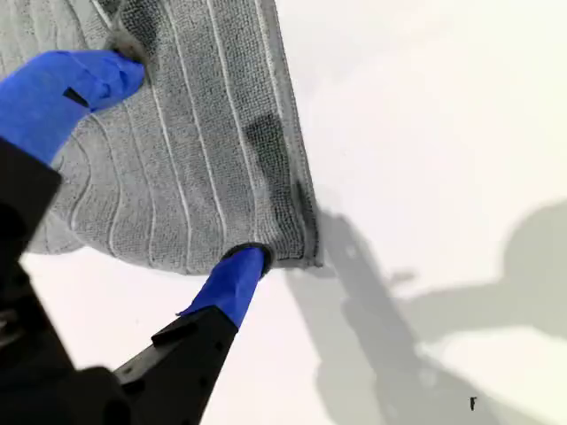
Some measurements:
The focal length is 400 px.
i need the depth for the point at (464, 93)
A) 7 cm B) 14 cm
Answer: B)
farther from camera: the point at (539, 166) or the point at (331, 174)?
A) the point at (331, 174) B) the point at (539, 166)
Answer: A)
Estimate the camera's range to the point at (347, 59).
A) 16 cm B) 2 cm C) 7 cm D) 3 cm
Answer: A)
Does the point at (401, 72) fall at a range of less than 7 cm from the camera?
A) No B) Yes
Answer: A)
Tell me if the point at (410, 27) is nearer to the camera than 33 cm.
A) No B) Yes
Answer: B)
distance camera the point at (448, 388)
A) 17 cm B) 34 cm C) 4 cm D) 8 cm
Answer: A)
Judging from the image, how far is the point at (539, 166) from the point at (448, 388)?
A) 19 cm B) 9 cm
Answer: B)
